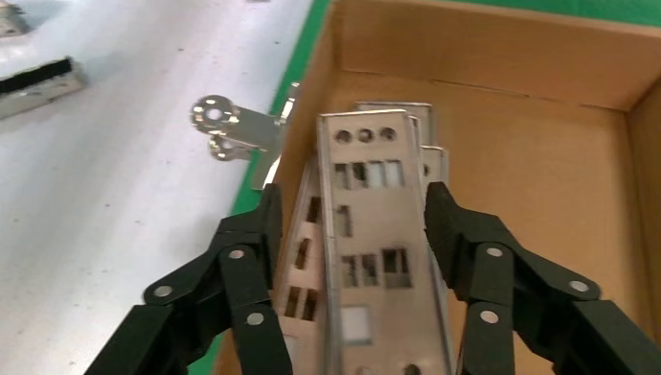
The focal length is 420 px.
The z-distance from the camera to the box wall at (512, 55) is 22.6 cm.
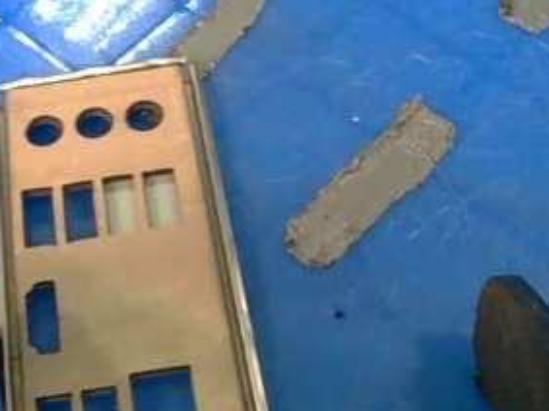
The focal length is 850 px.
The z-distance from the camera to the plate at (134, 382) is 15.8 cm.
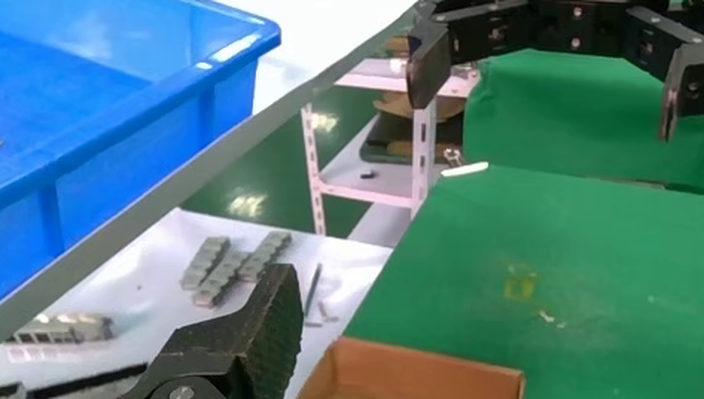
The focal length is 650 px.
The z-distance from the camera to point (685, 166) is 131.4 cm.
